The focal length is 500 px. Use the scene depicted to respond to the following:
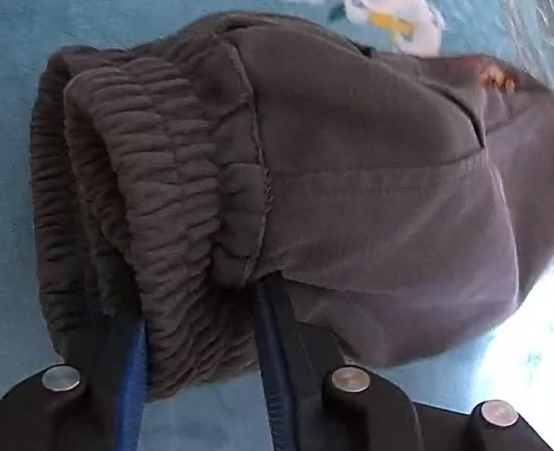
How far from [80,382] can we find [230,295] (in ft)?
0.160

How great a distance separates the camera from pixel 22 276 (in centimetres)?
18.2

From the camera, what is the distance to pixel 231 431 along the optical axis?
24.0 centimetres

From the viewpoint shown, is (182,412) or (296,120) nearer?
(296,120)

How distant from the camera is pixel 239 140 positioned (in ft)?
0.351

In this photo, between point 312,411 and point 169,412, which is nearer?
point 312,411

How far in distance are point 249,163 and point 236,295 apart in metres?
0.032

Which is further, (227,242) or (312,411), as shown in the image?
(227,242)

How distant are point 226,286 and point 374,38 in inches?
9.36

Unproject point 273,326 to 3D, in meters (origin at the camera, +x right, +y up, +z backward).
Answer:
(0.000, -0.020, -0.098)

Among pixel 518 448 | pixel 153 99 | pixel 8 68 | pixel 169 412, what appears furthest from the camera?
pixel 169 412

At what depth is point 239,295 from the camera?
0.118 metres

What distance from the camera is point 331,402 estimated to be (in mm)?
78

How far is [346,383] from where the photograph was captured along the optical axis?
0.080 meters

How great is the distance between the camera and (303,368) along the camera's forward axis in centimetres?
8.6

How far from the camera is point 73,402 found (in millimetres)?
71

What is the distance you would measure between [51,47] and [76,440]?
0.174m

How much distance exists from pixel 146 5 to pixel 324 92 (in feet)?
0.453

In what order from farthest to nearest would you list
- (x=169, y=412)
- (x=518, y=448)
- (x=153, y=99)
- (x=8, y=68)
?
(x=169, y=412) > (x=8, y=68) > (x=153, y=99) > (x=518, y=448)

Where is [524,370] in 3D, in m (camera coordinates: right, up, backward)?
(0.235, -0.142, -0.415)

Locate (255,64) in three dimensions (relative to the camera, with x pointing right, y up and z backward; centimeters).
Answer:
(-0.4, 3.6, -10.9)

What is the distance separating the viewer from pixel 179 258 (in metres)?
0.104

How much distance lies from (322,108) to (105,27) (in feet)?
0.439
